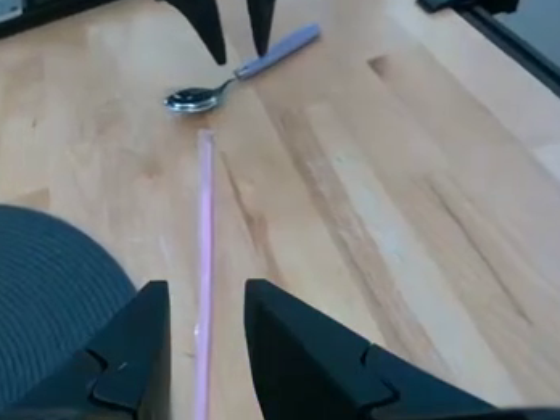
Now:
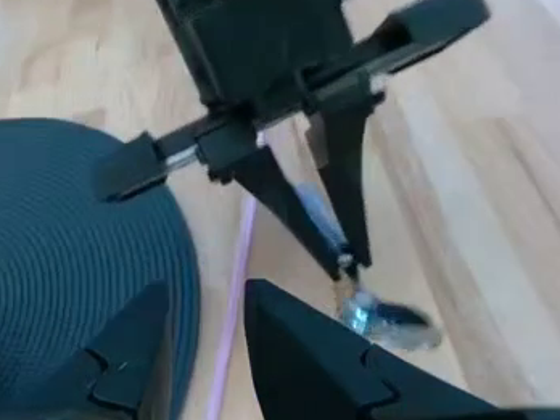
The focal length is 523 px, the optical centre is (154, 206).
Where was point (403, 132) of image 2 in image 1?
[341, 193]
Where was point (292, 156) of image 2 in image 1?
[240, 226]
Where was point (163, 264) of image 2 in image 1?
hidden
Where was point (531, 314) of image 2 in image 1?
[485, 365]
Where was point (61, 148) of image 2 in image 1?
[7, 235]
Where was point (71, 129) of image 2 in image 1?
[15, 213]
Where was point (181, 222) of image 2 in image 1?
hidden
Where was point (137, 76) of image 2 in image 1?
[77, 154]
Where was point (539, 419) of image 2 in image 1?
on the gripper
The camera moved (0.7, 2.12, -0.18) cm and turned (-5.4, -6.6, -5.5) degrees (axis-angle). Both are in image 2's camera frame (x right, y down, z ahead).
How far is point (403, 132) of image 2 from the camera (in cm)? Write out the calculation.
Same point in image 1: (341, 193)
Lens distortion: small
Without the rotation = (341, 193) rotated by (5.4, 6.6, 5.5) degrees = (416, 164)
Parallax in y = 164 − 132 = 32 px
Pixels from centre = 164 − 206 = -42 px
Depth = (focal length × move down − pixels from centre × move ahead) / parallax = (523 × 2.12 − (-42) × (-0.18)) / 32 = (1108.76 − 7.56) / 32 = 1101.2 / 32 = 34.4 cm
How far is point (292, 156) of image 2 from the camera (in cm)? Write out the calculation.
Same point in image 1: (240, 226)
Lens distortion: small
Without the rotation = (240, 226) rotated by (5.4, 6.6, 5.5) degrees = (303, 188)
Parallax in y = 188 − 156 = 32 px
Pixels from centre = 188 − 206 = -18 px
Depth = (focal length × move down − pixels from centre × move ahead) / parallax = (523 × 2.12 − (-18) × (-0.18)) / 32 = (1108.76 − 3.24) / 32 = 1105.52 / 32 = 34.5 cm
